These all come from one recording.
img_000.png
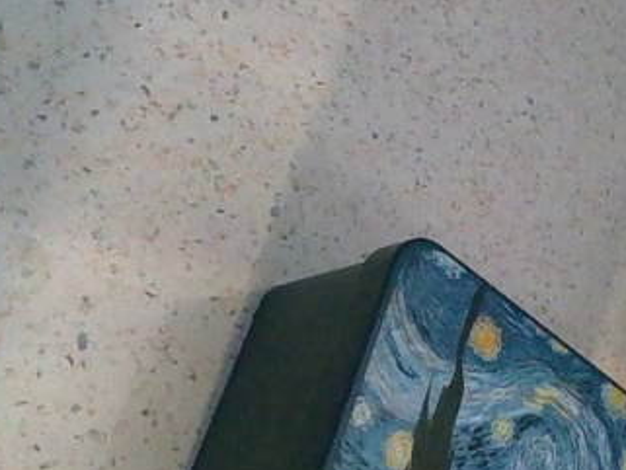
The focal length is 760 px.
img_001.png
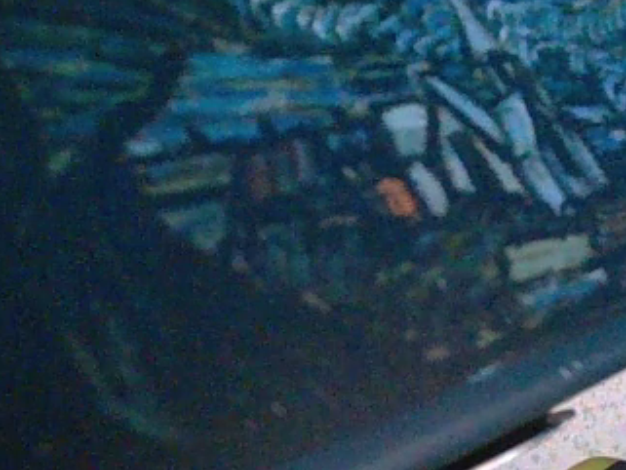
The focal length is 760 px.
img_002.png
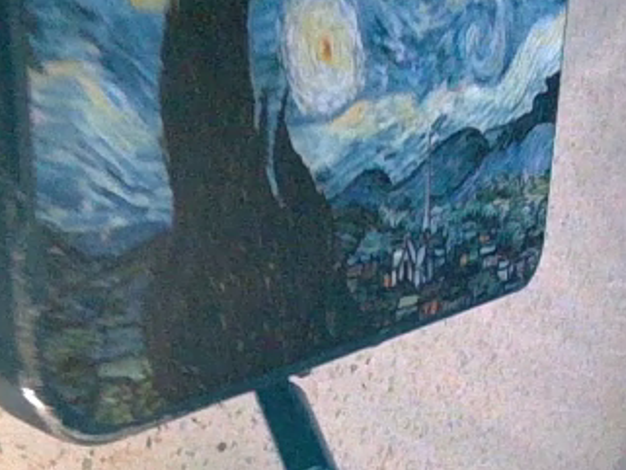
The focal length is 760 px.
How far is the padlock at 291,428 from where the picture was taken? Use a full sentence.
The padlock at 291,428 lies at roughly 16.4 cm from the camera.
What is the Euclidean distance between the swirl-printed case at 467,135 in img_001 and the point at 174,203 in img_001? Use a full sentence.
Going straight from the swirl-printed case at 467,135 in img_001 to the point at 174,203 in img_001 covers 2.7 cm.
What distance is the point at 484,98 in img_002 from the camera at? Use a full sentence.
Along the camera's viewing axis, the point at 484,98 in img_002 is 18.9 cm out.
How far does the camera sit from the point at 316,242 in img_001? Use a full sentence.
Measured from the camera, the point at 316,242 in img_001 is 5.5 cm away.
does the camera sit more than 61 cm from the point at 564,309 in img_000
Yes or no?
no
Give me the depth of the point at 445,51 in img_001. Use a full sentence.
From where the picture was taken, the point at 445,51 in img_001 is about 6.7 cm away.
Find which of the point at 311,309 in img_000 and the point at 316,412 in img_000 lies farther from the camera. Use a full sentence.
Measured from the camera, the farther of the point at 311,309 in img_000 and the point at 316,412 in img_000 is the point at 311,309 in img_000.
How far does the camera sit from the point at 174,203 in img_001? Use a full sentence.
Measured from the camera, the point at 174,203 in img_001 is 5.1 cm away.
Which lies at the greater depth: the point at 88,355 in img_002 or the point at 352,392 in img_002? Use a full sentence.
Between the point at 88,355 in img_002 and the point at 352,392 in img_002, the one lying at greater depth is the point at 352,392 in img_002.
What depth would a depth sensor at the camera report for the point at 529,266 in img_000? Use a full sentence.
From where the picture was taken, the point at 529,266 in img_000 is about 36.1 cm away.
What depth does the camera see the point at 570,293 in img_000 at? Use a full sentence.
Measured from the camera, the point at 570,293 in img_000 is 37.5 cm away.
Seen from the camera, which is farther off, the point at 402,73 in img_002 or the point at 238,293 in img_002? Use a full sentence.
From the camera's viewpoint, the farther of the point at 402,73 in img_002 and the point at 238,293 in img_002 is the point at 402,73 in img_002.
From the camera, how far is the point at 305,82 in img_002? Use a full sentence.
The point at 305,82 in img_002 lies at roughly 13.8 cm from the camera.
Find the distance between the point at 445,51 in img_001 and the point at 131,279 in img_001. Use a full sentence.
As the crow flies, the point at 445,51 in img_001 to the point at 131,279 in img_001 is 3.5 cm.
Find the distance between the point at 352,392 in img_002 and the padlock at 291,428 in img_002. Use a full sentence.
The padlock at 291,428 in img_002 lies at a distance from the point at 352,392 in img_002 of about 13.5 cm.
